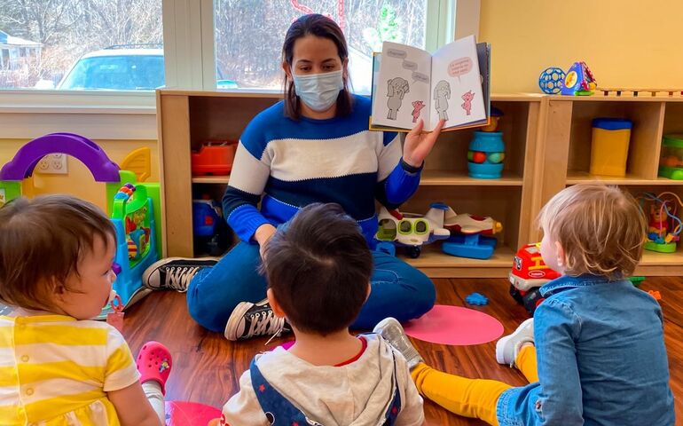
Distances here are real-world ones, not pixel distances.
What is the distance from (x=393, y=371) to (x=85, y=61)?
2.10 metres

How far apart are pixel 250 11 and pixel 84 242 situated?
1821 mm

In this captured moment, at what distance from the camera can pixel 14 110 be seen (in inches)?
93.7

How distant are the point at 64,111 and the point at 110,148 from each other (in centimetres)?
21

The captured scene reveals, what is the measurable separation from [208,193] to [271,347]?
921 mm

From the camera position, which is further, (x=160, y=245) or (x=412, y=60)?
(x=160, y=245)

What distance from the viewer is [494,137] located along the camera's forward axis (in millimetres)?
2324

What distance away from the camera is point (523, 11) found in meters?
2.41

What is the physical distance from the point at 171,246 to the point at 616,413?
165cm

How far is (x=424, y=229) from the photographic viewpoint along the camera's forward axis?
228 cm

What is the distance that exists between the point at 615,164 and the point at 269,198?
1.38m

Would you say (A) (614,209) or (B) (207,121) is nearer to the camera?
(A) (614,209)

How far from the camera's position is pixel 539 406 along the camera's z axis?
3.39 feet

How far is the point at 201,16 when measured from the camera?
7.96 ft

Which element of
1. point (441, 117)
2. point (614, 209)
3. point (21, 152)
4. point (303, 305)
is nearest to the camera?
point (303, 305)

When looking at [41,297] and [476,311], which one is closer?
[41,297]

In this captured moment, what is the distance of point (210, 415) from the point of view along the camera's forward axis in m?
1.31

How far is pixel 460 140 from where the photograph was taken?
2539 mm

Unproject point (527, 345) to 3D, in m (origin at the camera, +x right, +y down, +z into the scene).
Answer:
(0.45, 0.32, 1.51)

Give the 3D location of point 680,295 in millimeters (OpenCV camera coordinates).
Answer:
(1154, 279, 2137)

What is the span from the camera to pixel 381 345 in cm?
90

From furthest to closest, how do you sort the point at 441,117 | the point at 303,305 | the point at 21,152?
the point at 21,152 > the point at 441,117 > the point at 303,305

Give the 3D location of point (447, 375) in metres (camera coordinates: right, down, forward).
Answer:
(0.23, 0.36, 1.38)
